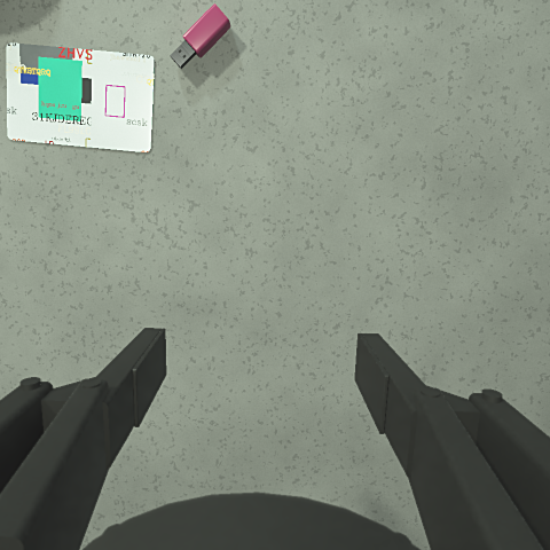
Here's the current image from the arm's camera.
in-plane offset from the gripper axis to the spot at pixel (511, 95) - Right 142mm and up 112mm.
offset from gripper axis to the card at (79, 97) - Left 107mm and up 112mm.
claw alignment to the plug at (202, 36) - Left 33mm and up 141mm.
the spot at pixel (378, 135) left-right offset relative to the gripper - Right 68mm.
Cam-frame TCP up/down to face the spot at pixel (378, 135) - Up.
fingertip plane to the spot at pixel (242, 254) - 113mm.
